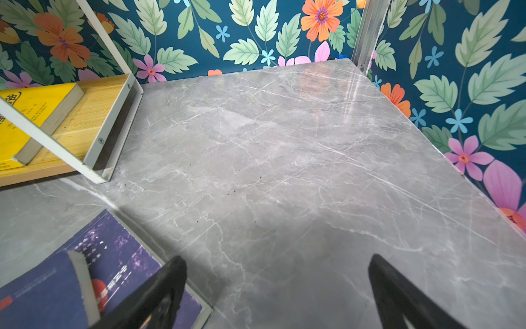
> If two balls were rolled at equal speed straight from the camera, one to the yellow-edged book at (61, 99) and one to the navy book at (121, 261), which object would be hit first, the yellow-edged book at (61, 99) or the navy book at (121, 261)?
The navy book
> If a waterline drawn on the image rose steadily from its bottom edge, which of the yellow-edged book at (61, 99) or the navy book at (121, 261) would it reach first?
The navy book
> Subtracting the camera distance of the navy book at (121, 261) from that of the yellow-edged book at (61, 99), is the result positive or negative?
Positive
